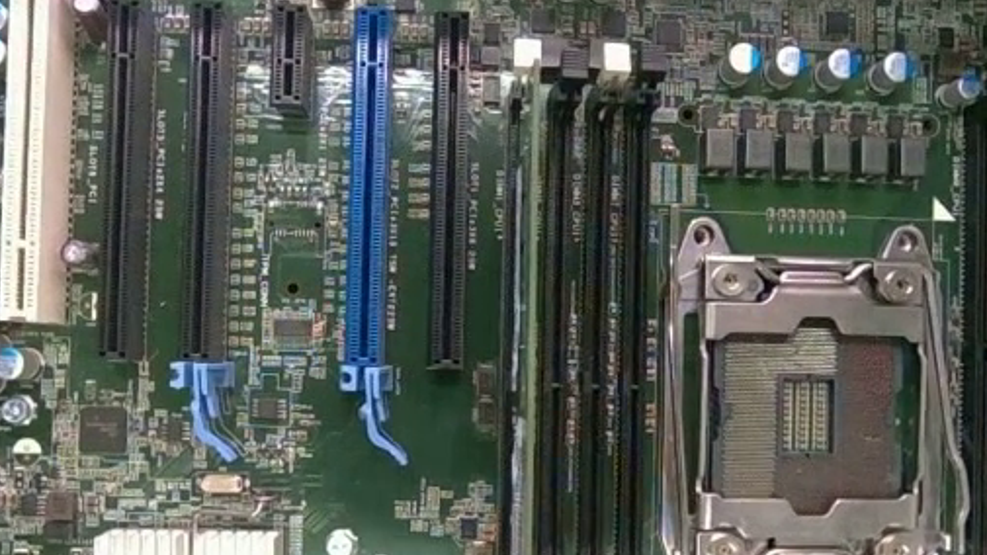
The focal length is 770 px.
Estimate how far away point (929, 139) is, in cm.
20.8
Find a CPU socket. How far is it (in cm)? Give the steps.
Location: (812, 409)
Endpoints: (663, 415), (952, 415)
Size in pixels = 952 − 663 = 289 px
True size ≈ 7.7 cm
Distance = focal length × true size ÷ size in pixels = 770 × 7.7 ÷ 289 = 20.5 cm
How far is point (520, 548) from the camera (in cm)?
19.5
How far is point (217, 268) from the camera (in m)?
0.198
